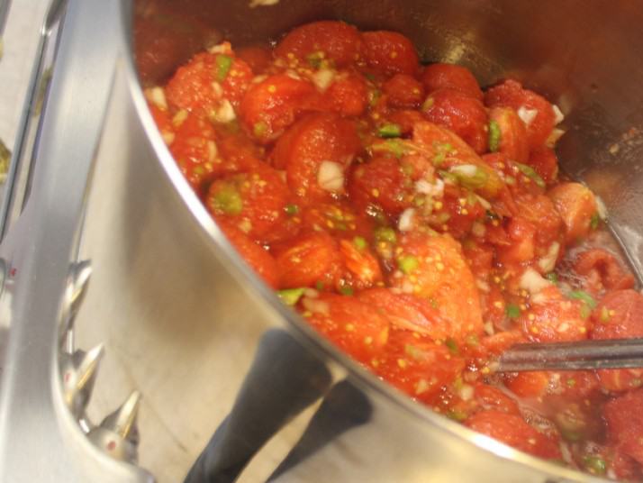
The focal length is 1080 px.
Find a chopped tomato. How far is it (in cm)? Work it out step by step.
Position in the image: (439, 279)
Edges: (404, 234), (479, 330)
Apparent size = √((479 − 404)² + (330 − 234)²) = 122 px
True size ≈ 5.5 cm
Distance from the camera = focal length × true size ÷ apparent size = 1080 × 5.5 ÷ 122 = 48.7 cm
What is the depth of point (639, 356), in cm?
40.2
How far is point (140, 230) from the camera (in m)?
0.365
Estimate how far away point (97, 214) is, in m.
0.383
